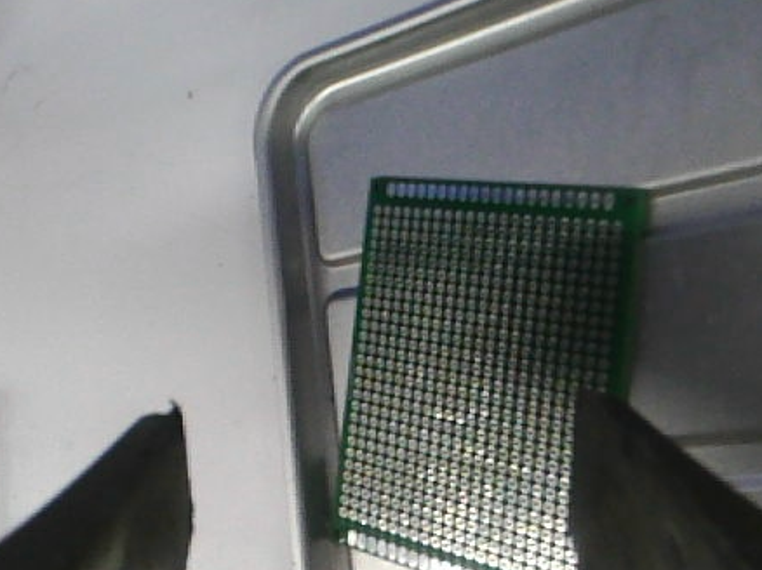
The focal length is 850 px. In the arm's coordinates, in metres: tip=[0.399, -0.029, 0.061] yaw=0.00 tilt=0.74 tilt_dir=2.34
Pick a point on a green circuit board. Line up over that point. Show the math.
Green circuit board: pixel (496, 310)
Where the gripper would land: (540, 436)
Gap right in the picture ≈ -0.007 m
Gap up in the picture ≈ 0.024 m
Picture right, in the arm's axes = (cos(yaw), sin(yaw)) = (cos(0.00), sin(0.00)) = (1.000, 0.000)
Picture up, in the arm's axes = (-sin(yaw), cos(yaw)) = (0.000, 1.000)
Move = gap right × picture right + gap up × picture up = -0.007 × (1.000, 0.000) + 0.024 × (0.000, 1.000) = (-0.007, 0.024) m
New position = tip + move = (0.399, -0.029) + (-0.007, 0.024) = (0.392, -0.005) m
Length of the move = √((-0.007)² + 0.024²) = 0.025 m
Already lined up (within 0.02 m)? 0.025 ≥ 0.02, so no
